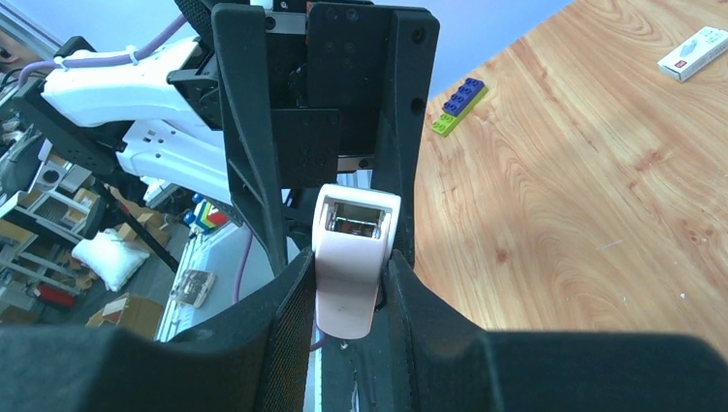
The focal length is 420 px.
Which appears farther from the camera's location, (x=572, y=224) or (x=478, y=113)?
(x=478, y=113)

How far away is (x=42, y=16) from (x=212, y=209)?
1.500ft

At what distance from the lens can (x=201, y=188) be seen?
0.486 m

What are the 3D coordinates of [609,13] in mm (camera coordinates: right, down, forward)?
(324, -255, 539)

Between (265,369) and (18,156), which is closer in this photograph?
(265,369)

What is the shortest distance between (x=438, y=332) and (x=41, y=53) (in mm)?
825

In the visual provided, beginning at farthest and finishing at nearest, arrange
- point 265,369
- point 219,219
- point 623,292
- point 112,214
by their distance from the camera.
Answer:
point 112,214 → point 219,219 → point 623,292 → point 265,369

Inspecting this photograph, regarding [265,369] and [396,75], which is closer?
[265,369]

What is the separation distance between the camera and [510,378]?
0.032 metres

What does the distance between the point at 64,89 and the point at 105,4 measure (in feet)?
1.057

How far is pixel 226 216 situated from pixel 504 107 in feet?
2.102

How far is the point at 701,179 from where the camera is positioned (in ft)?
1.170

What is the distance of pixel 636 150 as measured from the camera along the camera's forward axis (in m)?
0.411

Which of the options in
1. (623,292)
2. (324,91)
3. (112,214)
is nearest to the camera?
(324,91)

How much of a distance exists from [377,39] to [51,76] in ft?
1.238

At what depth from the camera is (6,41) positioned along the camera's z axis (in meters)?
0.650

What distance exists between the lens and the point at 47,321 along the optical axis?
4102mm

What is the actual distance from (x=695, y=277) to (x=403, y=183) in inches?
11.09

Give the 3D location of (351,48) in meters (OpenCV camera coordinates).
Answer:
(-0.006, -0.073, 0.194)

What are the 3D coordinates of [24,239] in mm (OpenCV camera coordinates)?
(-3190, 318, 3926)

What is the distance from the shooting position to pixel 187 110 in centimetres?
36.1

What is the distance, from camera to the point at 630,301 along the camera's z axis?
34.2 centimetres

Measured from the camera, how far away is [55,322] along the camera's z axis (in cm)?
409.3
